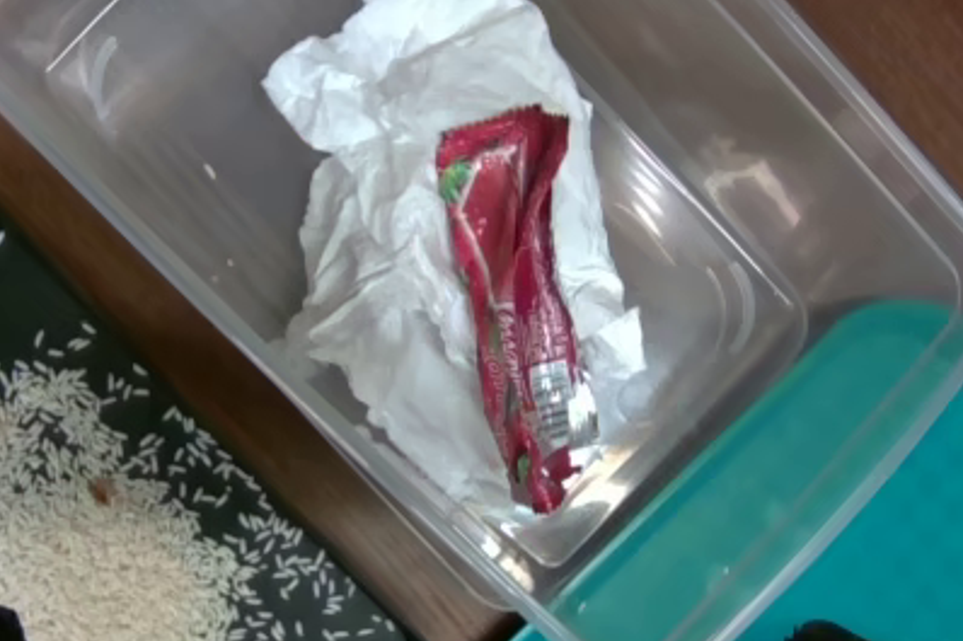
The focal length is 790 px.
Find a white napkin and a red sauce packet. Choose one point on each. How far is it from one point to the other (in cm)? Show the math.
White napkin: at (441, 59), depth ~ 28.9 cm
Red sauce packet: at (499, 153), depth ~ 27.3 cm
Gap across the image ~ 4.4 cm
Depth gap = 28.9 - 27.3 = 1.6 cm
Distance = sqrt(gap across the image**2 + depth gap**2) = sqrt(4.4**2 + 1.6**2) = 4.7 cm
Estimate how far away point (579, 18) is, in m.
0.321
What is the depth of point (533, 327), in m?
0.272
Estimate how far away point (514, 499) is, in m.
0.286
